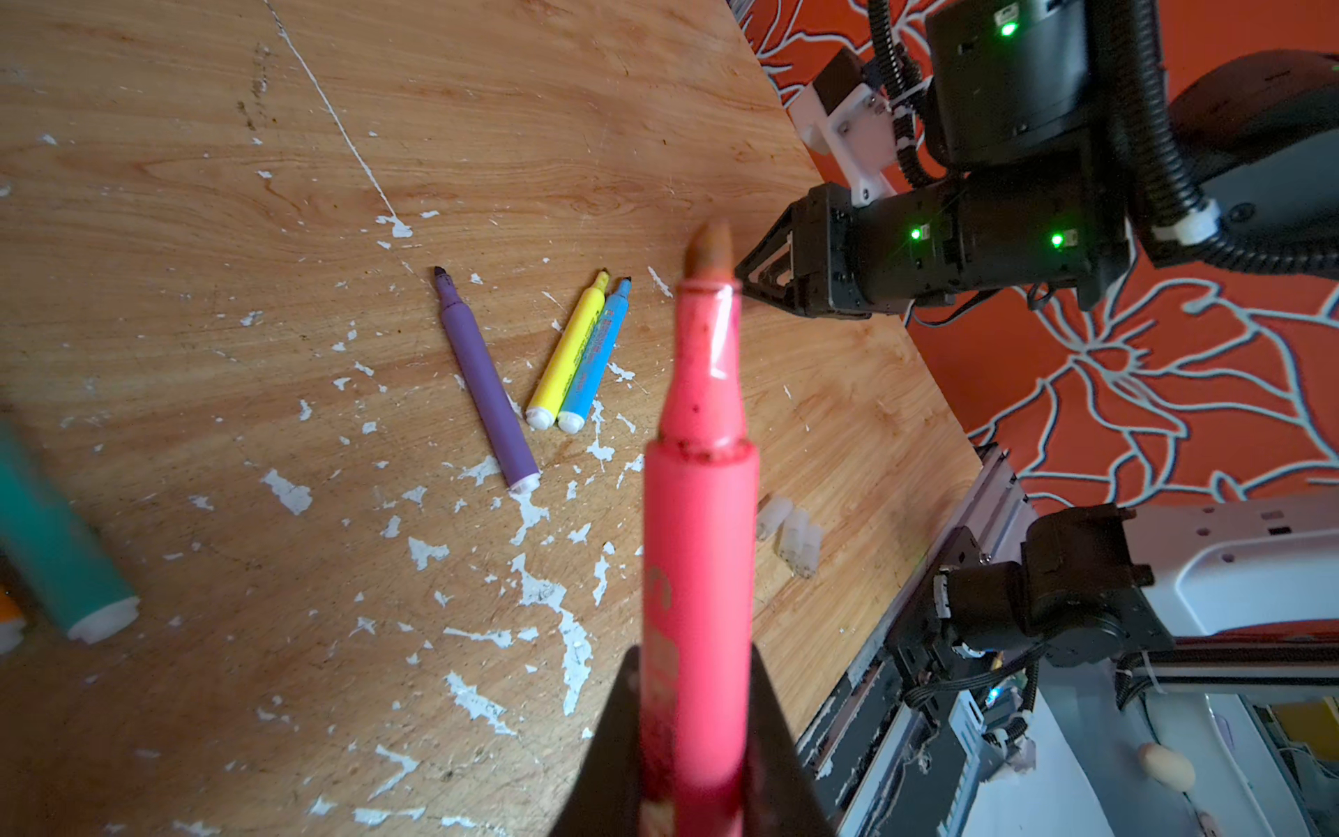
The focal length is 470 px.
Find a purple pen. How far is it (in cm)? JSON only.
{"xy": [457, 318], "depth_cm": 24.4}
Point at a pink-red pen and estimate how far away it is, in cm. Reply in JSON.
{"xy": [704, 455], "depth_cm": 5.5}
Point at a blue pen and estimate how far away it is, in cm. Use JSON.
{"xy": [602, 341], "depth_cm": 29.1}
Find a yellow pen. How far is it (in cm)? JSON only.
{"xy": [560, 370], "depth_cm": 26.7}
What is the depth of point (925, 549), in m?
0.438
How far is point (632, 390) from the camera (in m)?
0.309
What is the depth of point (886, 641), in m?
0.365
